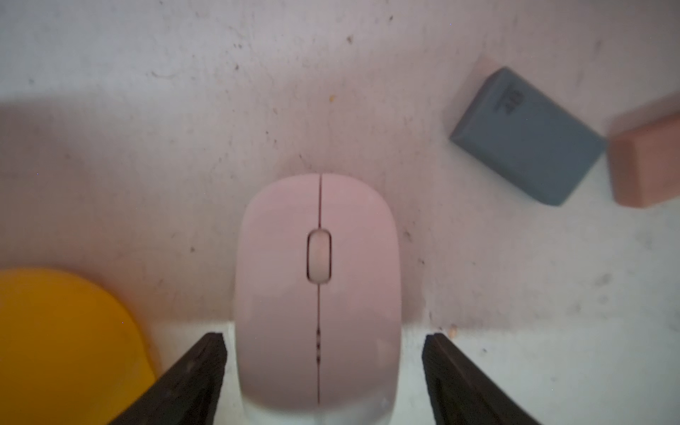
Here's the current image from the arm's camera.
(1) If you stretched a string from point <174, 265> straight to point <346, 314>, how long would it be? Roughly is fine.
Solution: approx 0.08 meters
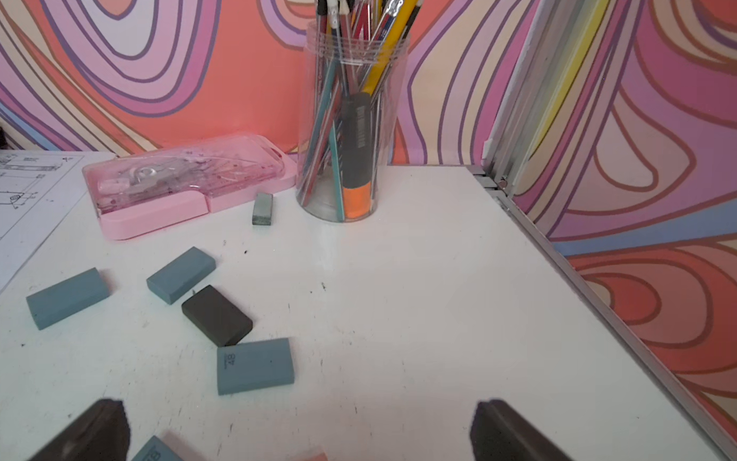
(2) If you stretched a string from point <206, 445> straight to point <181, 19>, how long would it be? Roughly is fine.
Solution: approx 0.36 meters
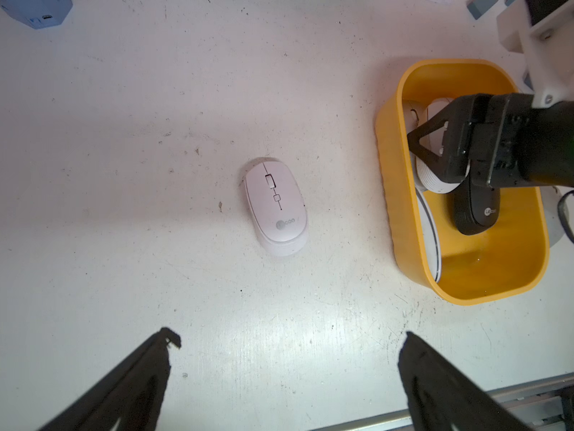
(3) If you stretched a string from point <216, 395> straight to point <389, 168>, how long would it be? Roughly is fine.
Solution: approx 0.30 meters
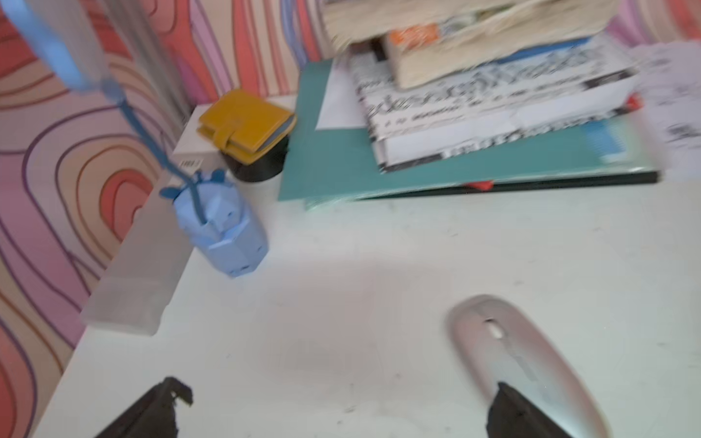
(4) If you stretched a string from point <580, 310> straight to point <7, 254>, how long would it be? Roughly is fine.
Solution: approx 0.51 meters
